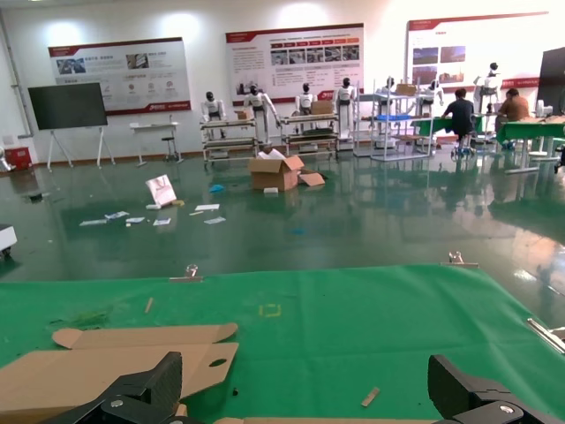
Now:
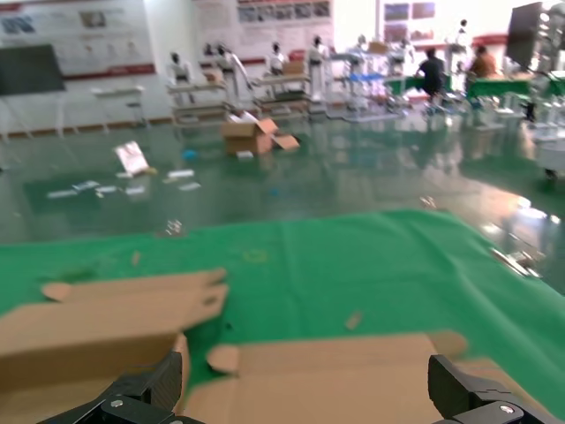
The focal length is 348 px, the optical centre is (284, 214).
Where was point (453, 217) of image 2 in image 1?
[483, 277]
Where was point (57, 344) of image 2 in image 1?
[55, 405]
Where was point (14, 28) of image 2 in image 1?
[67, 68]
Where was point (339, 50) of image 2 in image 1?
[367, 91]
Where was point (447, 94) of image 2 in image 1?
[477, 136]
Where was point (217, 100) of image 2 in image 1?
[247, 136]
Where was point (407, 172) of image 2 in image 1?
[435, 213]
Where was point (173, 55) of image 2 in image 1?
[208, 93]
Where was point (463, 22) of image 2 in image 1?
[494, 65]
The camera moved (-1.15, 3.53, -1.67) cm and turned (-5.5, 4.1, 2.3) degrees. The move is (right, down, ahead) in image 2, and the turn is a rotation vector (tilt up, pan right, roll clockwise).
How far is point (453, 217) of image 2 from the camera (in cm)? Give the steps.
In image 1: (483, 277)
Lens distortion: small
Without the rotation = (483, 277) rotated by (5.5, -4.1, -2.3) degrees = (451, 234)
Parallax in y = 234 - 217 = 17 px
Pixels from centre = 234 - 214 = 20 px
Depth = (focal length · move down - pixels from centre · move ahead) / parallax = (348 · 3.53 - 20 · (-1.67)) / 17 = (1228.44 - (-33.4)) / 17 = 1261.84 / 17 = 74.2 cm
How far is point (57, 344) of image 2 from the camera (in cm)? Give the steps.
In image 1: (55, 405)
Lens distortion: small
Without the rotation = (55, 405) rotated by (5.5, -4.1, -2.3) degrees = (37, 381)
Parallax in y = 381 - 344 = 37 px
Pixels from centre = 381 - 214 = 167 px
Depth = (focal length · move down - pixels from centre · move ahead) / parallax = (348 · 3.53 - 167 · (-1.67)) / 37 = (1228.44 - (-278.89)) / 37 = 1507.33 / 37 = 40.7 cm
